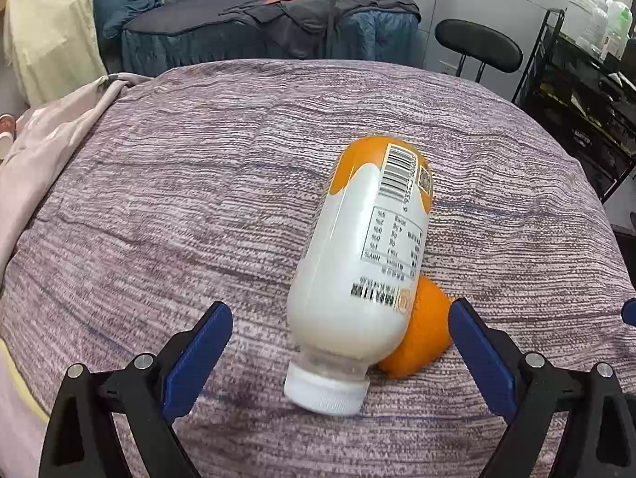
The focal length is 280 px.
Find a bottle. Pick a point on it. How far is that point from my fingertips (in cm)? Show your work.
Where the fingertips would meet: pixel (341, 298), depth ≈ 13.1 cm
Bottle: pixel (355, 284), depth ≈ 11.2 cm
Ahead = object depth - fingertip depth = 11.2 - 13.1 = -1.9 cm
Right of the fingertips ≈ 0.5 cm
Down from the fingertips ≈ -1.1 cm
Straight-line distance = √(ahead² + right² + down²) = √((-1.9)² + 0.5² + (-1.1)²) = 2.3 cm
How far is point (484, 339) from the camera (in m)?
0.079
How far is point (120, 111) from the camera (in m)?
0.317
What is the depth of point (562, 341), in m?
0.145
